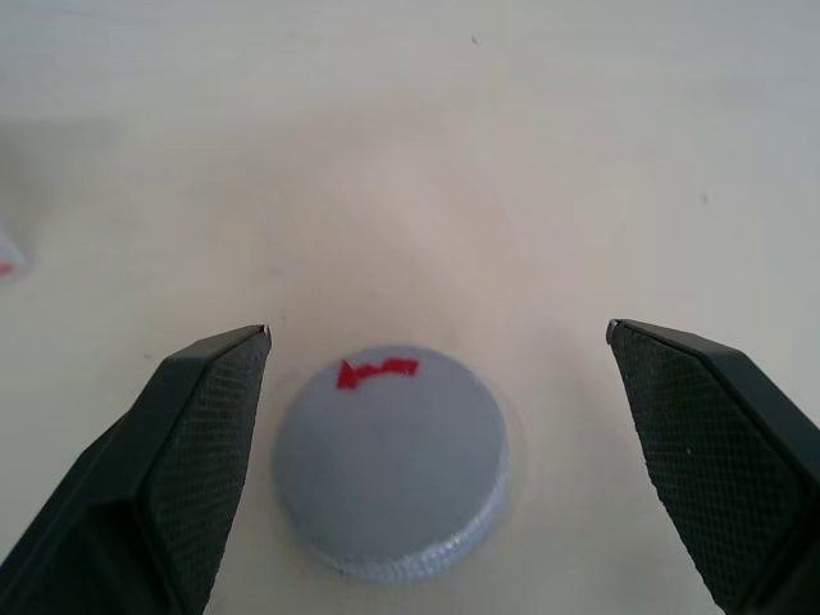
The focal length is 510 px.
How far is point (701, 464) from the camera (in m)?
0.07
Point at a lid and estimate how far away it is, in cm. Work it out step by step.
Pixel: (391, 461)
Opposite edges: (272, 462), (508, 462)
Size in pixels = 508 - 272 = 236 px
True size ~ 4.7 cm
Distance from the camera = focal length * true size / size in pixels = 510 * 4.7 / 236 = 10.2 cm
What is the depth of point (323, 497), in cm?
9.6
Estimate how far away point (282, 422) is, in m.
0.11
